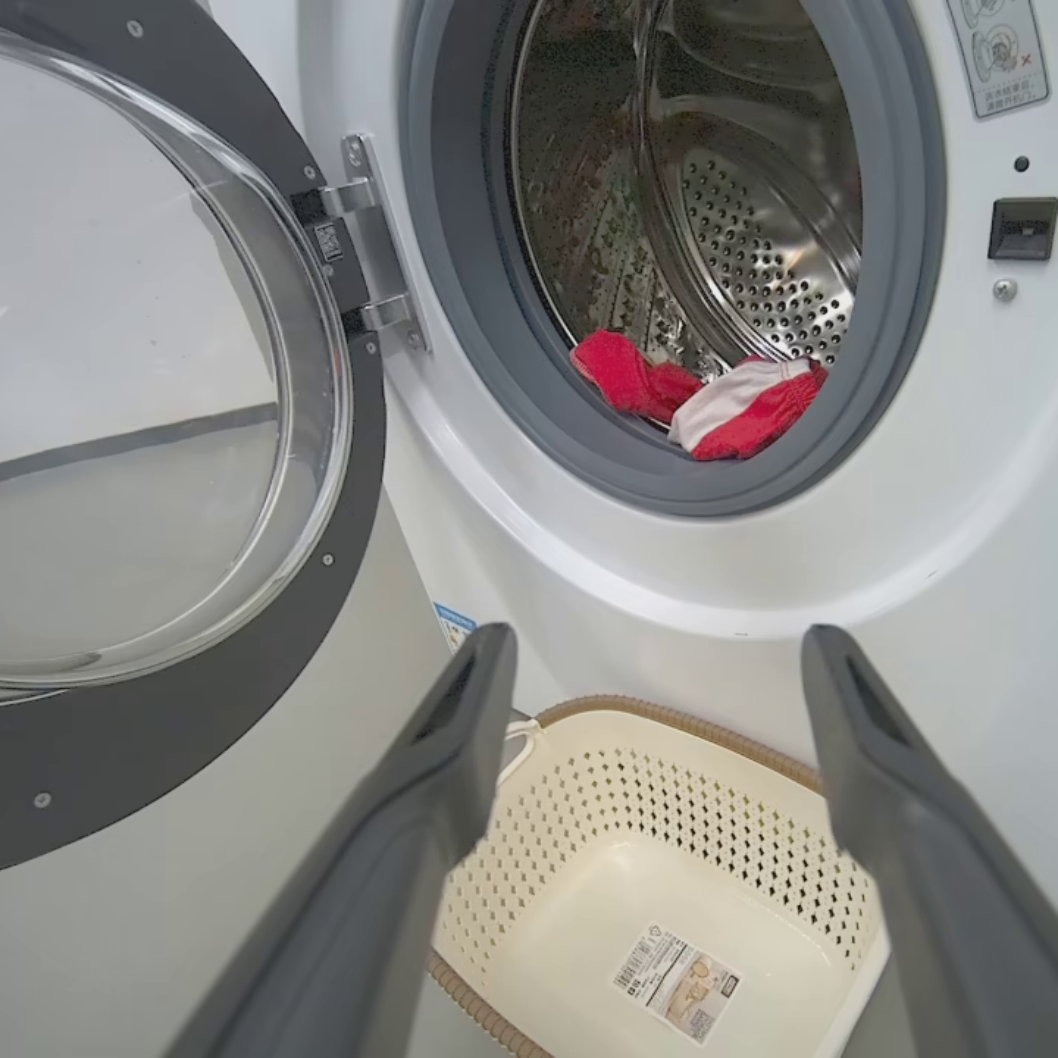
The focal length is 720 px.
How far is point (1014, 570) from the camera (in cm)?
31.9
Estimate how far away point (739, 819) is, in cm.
53.8
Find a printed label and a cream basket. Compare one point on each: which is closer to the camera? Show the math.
Printed label: at (672, 974), depth ≈ 52.1 cm
Cream basket: at (659, 828), depth ≈ 59.8 cm
Comparison: 52.1 < 59.8
Answer: printed label
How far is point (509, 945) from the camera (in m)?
0.555
